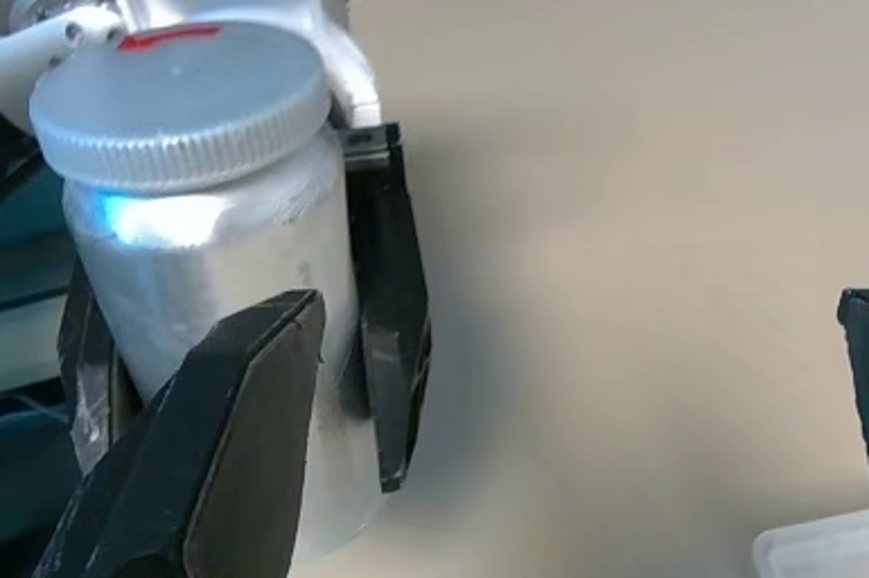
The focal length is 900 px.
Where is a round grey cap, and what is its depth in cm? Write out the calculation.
Pixel: (188, 107)
Edges: (36, 135), (325, 82)
Size in pixels = sqrt((325 - 36)^2 + (135 - 82)^2) = 294 px
Real size: about 5.0 cm
Depth = focal length * real size / size in pixels = 900 * 5.0 / 294 = 15.3 cm
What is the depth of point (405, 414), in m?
0.186
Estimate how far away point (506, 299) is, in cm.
39.4
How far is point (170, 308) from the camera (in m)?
0.166
